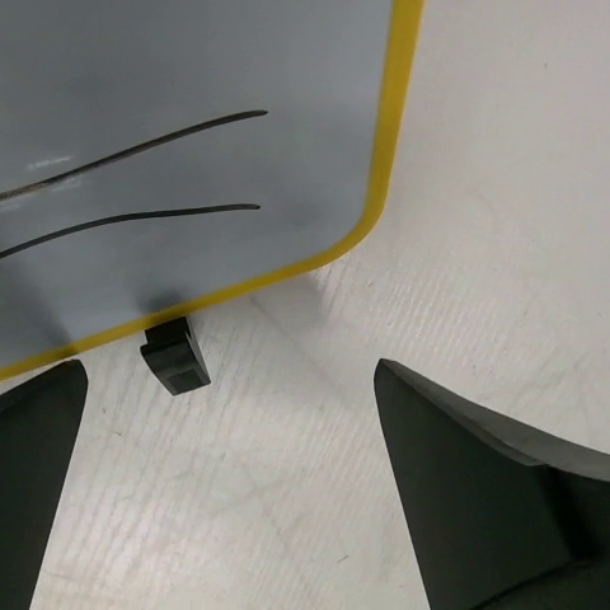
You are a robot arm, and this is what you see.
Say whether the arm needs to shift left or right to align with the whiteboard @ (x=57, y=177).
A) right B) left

B)

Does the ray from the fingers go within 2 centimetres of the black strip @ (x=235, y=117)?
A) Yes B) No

B)

